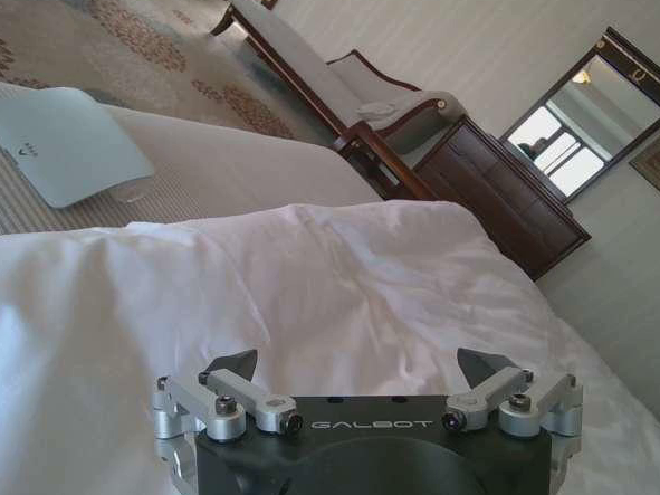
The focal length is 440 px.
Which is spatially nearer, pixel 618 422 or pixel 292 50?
pixel 618 422

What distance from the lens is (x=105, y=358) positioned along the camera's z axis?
0.259 m

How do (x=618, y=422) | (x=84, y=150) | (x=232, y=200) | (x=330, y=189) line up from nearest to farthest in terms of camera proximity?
(x=84, y=150)
(x=232, y=200)
(x=618, y=422)
(x=330, y=189)

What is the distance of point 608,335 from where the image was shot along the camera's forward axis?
3085 millimetres

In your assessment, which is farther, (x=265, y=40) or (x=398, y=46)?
(x=398, y=46)

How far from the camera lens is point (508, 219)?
2.881 m

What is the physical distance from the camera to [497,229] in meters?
2.914

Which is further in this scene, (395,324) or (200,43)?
(200,43)

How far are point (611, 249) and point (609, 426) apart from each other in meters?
2.542

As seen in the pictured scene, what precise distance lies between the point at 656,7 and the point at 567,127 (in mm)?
838

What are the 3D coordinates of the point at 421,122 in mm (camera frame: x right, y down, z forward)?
(605, -822, 2911)

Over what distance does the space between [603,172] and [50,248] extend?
11.282 ft

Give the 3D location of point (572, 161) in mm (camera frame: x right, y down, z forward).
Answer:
(1698, -601, 3063)

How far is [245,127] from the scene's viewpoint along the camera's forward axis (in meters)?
2.454

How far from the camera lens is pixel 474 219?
1.532 metres

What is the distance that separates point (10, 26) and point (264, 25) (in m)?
1.868

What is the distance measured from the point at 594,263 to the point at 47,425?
3500 mm

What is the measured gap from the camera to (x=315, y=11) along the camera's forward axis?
146.02 inches

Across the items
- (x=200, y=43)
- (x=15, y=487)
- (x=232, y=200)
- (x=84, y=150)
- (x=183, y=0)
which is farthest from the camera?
(x=183, y=0)

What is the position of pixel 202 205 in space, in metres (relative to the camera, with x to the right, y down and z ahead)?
(-0.228, -0.076, 0.798)

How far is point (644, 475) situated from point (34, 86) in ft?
6.483

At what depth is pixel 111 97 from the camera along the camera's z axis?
5.719ft

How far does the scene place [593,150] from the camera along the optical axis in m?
2.999
